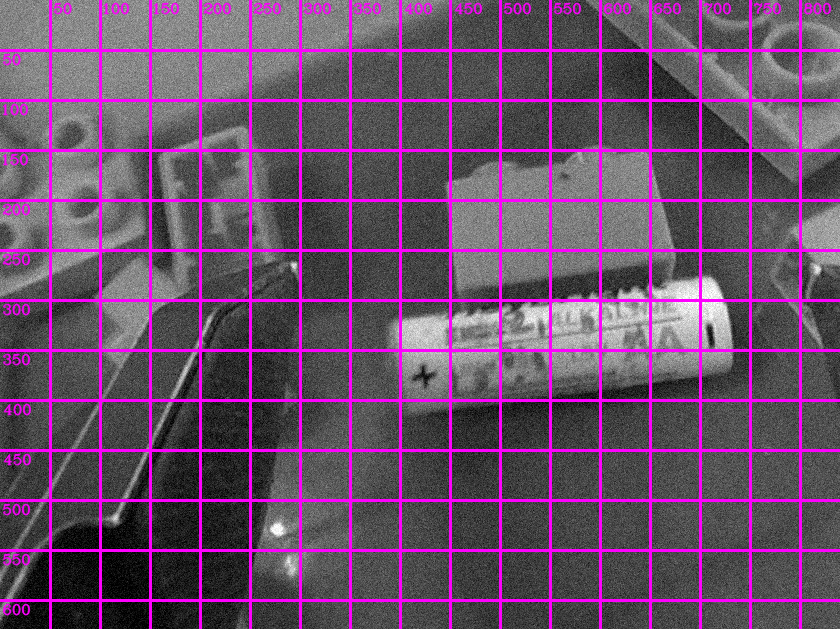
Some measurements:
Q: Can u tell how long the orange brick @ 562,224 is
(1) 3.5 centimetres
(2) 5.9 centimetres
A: 1
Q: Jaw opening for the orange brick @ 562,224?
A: 2.3 centimetres
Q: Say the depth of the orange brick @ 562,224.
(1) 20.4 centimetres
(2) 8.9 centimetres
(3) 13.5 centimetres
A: 3
